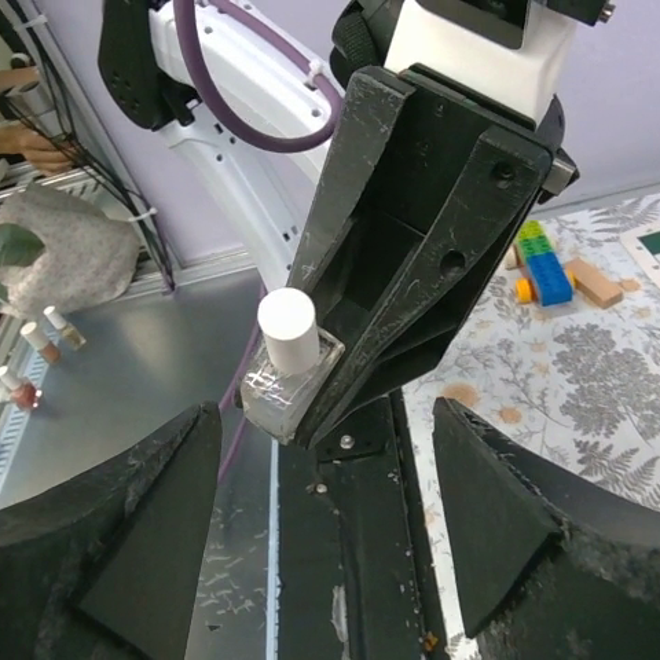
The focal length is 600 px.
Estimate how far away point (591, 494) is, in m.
0.08
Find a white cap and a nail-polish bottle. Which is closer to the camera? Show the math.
White cap: pixel (285, 308), depth ≈ 16.1 cm
Nail-polish bottle: pixel (25, 395), depth ≈ 76.3 cm
Depths: 16.1 < 76.3
Closer: white cap
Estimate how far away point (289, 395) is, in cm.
19.2
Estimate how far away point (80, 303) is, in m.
0.87
